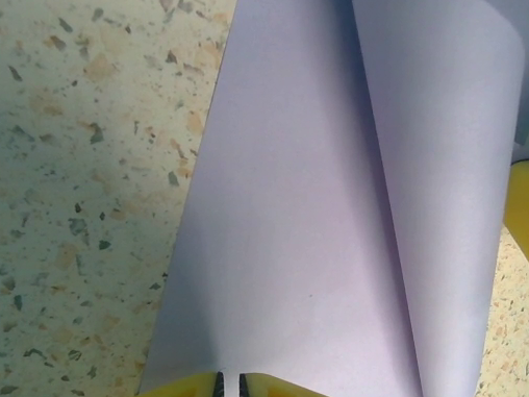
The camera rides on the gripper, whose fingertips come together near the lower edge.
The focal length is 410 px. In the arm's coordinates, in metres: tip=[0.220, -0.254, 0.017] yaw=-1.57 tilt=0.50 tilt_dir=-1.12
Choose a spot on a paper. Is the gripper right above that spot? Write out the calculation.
Paper: pixel (337, 238)
Where the gripper would land: (217, 374)
Offset right in the image ~ 0.034 m
Offset up in the image ~ 0.031 m
Image right, in the arm's axes = (cos(yaw), sin(yaw)) = (cos(-1.57), sin(-1.57)) = (0.001, -1.000)
Image up, in the arm's axes = (-sin(yaw), cos(yaw)) = (1.000, 0.001)
Move = offset right * image right + offset up * image up = 0.034 * (0.001, -1.000) + 0.031 * (1.000, 0.001) = (0.031, -0.034) m
New position = tip + move = (0.220, -0.254) + (0.031, -0.034) = (0.251, -0.288) m
Distance to move = sqrt(0.031**2 + (-0.034)**2) = 0.046 m
Lined up (within 0.02 m)? 0.046 >= 0.02, so no
